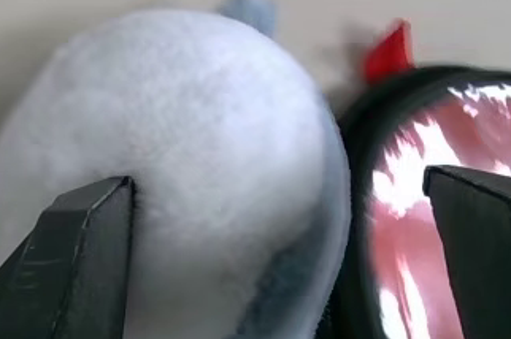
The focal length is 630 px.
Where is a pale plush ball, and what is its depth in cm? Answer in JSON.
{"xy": [167, 198], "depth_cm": 9.9}
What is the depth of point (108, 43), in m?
0.114
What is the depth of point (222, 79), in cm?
10.7
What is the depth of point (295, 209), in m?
0.103
